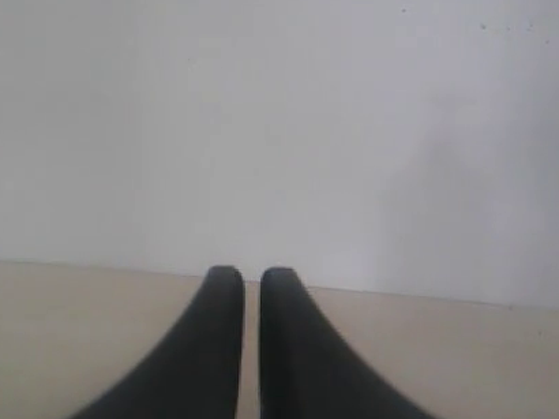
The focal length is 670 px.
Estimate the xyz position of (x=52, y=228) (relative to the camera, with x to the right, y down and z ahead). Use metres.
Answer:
(-0.256, 0.021, 0.756)

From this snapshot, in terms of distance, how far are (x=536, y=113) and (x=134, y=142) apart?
0.413 m

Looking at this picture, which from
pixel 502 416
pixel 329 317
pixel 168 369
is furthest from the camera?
pixel 329 317

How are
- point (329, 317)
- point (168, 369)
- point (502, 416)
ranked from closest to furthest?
point (168, 369) → point (502, 416) → point (329, 317)

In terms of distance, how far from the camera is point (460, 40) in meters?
0.652

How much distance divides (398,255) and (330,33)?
247 millimetres

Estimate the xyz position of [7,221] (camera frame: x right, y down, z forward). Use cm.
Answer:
(-30.8, 1.4, 75.8)

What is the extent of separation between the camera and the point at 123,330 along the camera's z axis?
63.7 cm

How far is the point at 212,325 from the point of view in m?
0.091

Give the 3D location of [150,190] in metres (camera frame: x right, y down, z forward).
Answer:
(-0.141, -0.021, 0.730)

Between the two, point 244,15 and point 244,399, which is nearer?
point 244,399

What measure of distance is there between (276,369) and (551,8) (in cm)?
64.7

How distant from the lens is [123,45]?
2.232 ft

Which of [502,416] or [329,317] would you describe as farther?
[329,317]

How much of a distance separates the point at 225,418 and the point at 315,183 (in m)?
0.643

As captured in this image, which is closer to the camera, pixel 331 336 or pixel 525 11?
pixel 331 336

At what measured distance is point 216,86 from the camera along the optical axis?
0.686 m

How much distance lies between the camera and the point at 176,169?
720 millimetres

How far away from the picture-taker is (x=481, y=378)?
0.593m

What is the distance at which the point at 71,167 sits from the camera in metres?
0.729

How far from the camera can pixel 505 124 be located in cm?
67.4

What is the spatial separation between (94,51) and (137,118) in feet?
0.266
